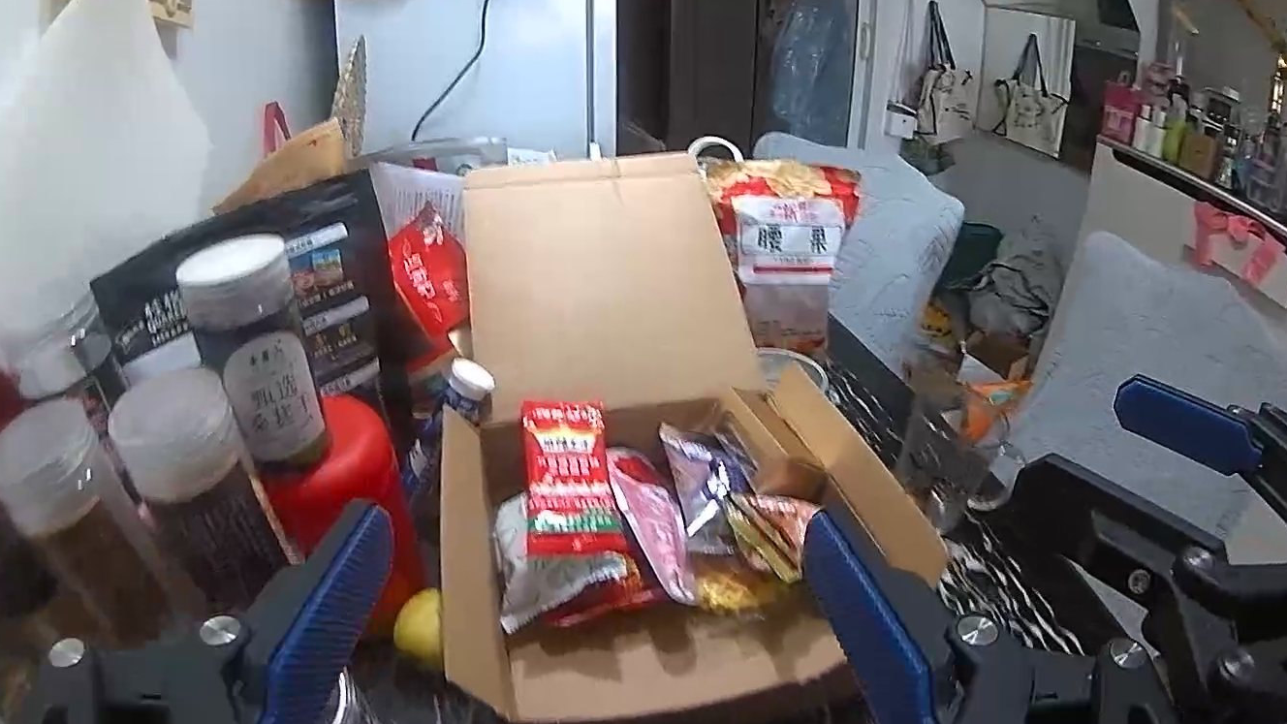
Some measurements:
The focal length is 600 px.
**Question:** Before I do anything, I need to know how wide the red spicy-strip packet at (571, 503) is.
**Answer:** Roughly 5.1 cm

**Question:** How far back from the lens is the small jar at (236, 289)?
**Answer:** Roughly 23.2 cm

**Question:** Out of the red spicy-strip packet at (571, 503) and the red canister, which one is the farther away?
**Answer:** The red spicy-strip packet

